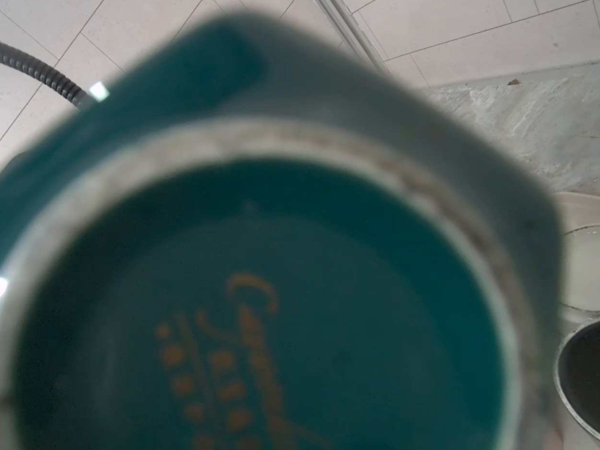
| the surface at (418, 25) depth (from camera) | 0.63 m |
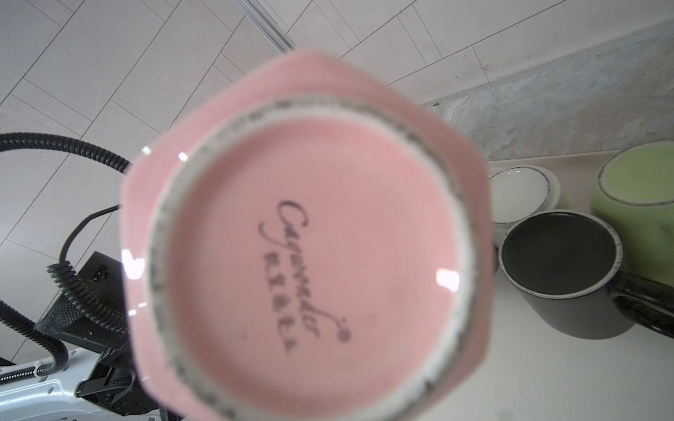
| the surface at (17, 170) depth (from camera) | 0.47 m |
